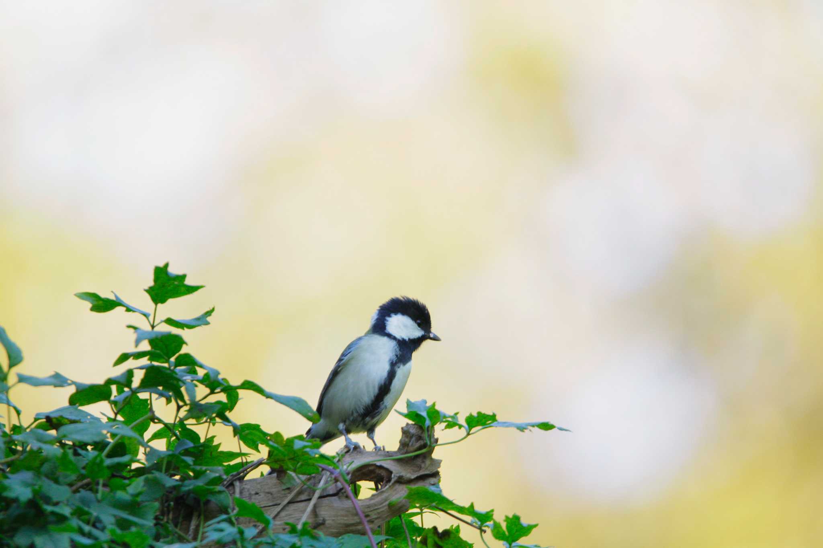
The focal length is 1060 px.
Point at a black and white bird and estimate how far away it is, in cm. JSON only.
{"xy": [372, 372], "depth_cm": 57.8}
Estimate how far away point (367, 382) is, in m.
0.574
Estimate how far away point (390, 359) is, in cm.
58.6
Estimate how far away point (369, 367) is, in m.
0.580
